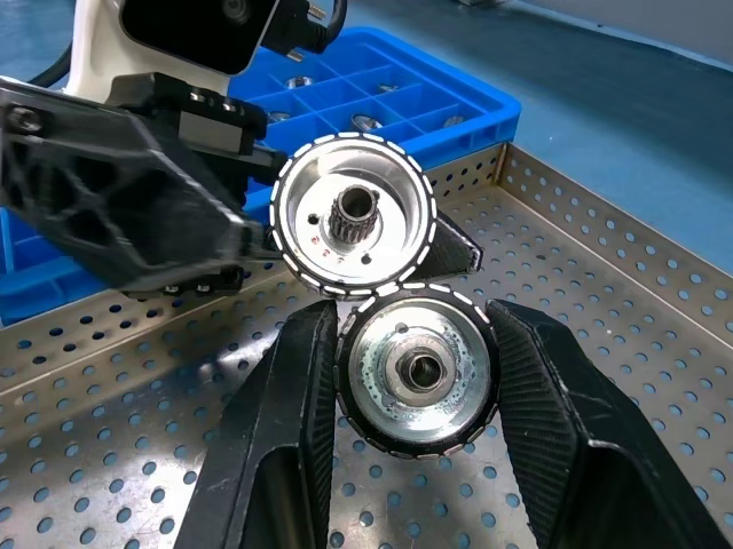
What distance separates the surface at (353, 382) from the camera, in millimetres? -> Looks like 91 millimetres.
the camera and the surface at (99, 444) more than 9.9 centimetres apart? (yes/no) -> Yes
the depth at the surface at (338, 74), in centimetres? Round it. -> I'd say 43 centimetres.
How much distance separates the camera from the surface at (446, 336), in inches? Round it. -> 4 inches or so.
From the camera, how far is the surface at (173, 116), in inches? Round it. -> Around 5 inches.
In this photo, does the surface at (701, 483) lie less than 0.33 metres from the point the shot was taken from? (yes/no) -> Yes
